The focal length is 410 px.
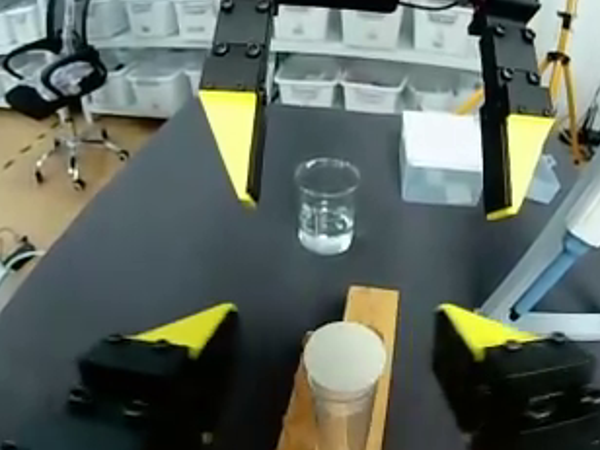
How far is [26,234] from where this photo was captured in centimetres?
154.5

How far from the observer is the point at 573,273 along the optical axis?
1.264 feet

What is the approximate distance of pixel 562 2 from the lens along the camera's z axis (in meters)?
1.64

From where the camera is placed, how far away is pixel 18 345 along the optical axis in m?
0.33

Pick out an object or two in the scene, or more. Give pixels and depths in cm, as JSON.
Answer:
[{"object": "tube", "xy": [345, 390], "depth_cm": 9.6}]

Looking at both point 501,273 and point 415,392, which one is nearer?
point 415,392

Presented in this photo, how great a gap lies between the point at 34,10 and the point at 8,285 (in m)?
1.89

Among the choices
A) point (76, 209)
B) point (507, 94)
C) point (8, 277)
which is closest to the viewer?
point (507, 94)

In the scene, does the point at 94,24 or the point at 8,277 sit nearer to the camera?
the point at 8,277

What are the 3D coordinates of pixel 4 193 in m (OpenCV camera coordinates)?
(-1.564, -0.094, 1.761)

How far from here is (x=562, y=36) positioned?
4.740ft

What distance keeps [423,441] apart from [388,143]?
0.45m

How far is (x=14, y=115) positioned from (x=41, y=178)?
3.686 feet

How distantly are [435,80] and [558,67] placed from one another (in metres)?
0.65

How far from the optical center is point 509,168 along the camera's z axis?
0.13 m

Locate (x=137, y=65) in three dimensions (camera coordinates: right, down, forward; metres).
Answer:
(-0.958, -0.880, 2.109)

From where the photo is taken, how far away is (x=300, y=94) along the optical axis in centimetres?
194.9

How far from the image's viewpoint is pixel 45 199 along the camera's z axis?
1735 mm
